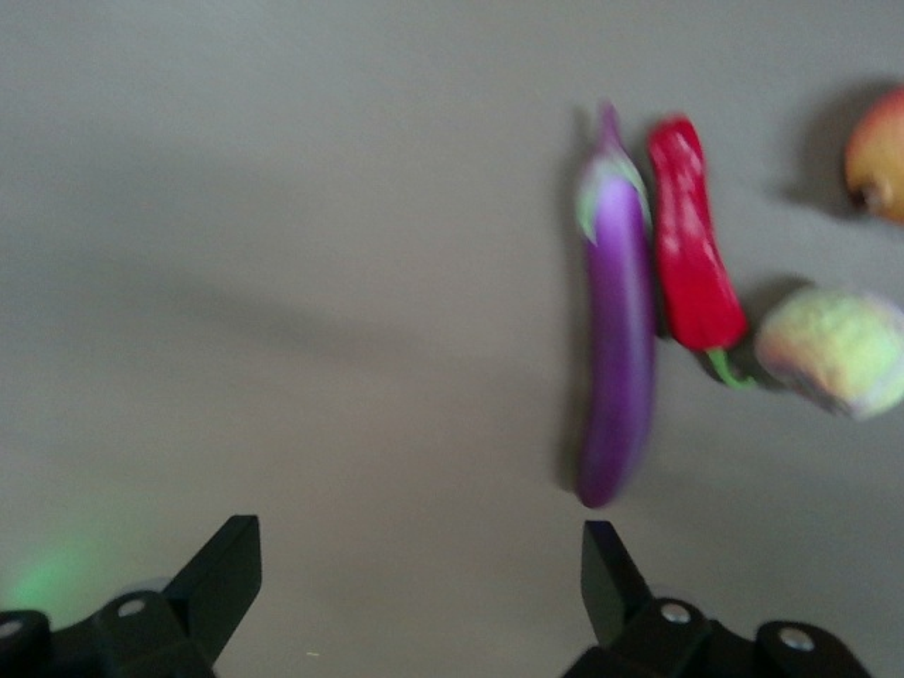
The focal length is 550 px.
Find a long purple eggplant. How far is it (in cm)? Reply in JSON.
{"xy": [613, 212], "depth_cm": 29.9}
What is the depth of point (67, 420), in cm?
39.6
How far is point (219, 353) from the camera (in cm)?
37.3
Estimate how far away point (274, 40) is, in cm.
31.2
